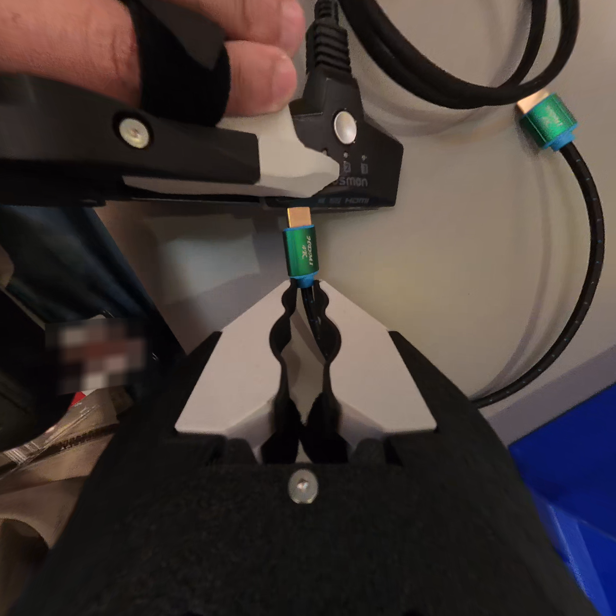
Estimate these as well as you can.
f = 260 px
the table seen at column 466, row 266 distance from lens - 192 mm
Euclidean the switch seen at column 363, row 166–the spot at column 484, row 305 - 142 mm
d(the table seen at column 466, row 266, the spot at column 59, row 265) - 332 mm
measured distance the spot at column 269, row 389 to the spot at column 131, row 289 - 258 mm
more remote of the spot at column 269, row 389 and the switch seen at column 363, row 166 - the switch seen at column 363, row 166
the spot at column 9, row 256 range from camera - 201 mm
